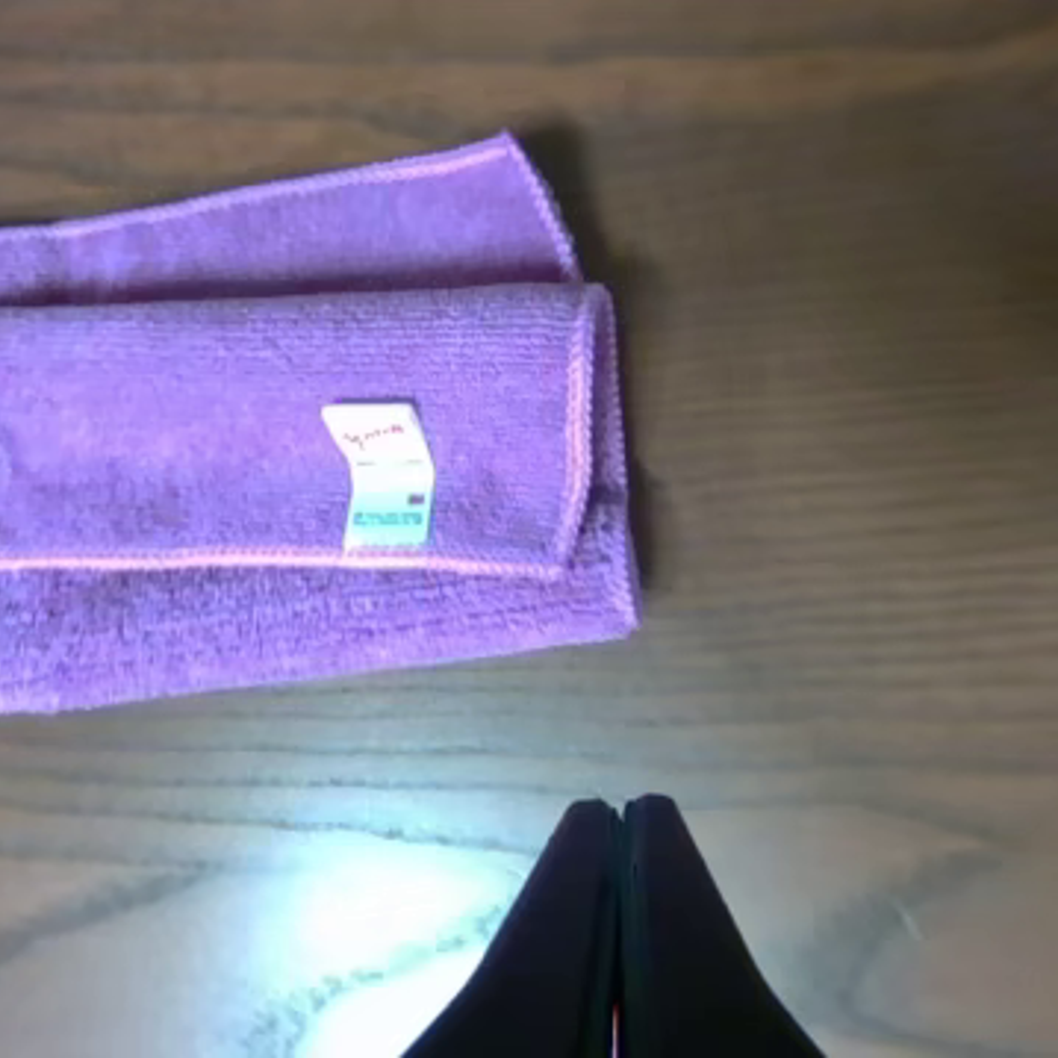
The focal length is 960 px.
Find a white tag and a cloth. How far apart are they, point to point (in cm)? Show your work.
White tag: at (372, 425), depth ~ 21.4 cm
Cloth: at (19, 470), depth ~ 23.2 cm
Gap in the image plane ~ 9.2 cm
Depth gap = 23.2 - 21.4 = 1.8 cm
Total distance = sqrt(gap in the image plane**2 + depth gap**2) = sqrt(9.2**2 + 1.8**2) = 9.4 cm
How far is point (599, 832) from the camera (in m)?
0.084
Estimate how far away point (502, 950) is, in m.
0.064
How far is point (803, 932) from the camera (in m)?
0.227
